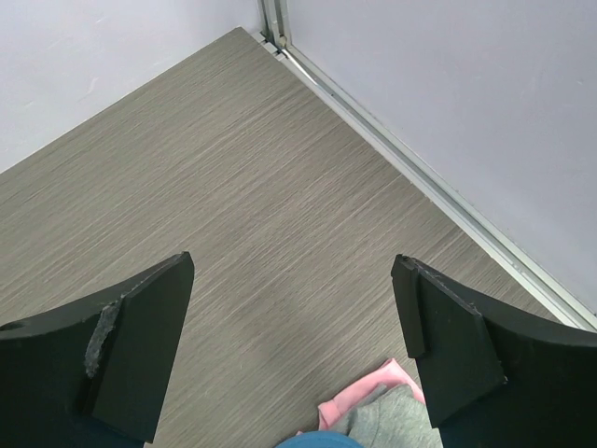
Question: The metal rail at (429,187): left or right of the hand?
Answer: I'd say right.

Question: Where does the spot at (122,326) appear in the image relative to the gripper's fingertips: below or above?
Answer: In the image, the spot at (122,326) is below the gripper's fingertips.

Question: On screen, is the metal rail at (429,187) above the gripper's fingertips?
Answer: Yes.

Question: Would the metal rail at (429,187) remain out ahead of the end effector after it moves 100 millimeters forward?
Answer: yes

